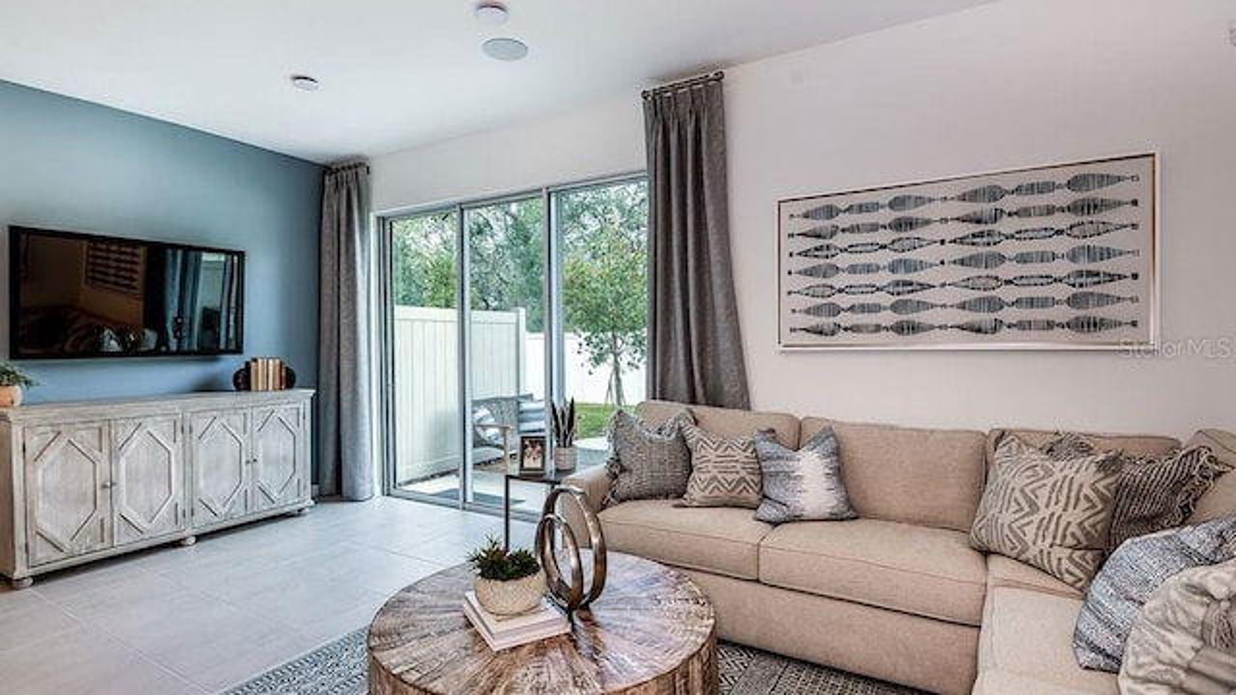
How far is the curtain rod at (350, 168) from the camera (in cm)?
516.0
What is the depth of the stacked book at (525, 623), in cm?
164.0
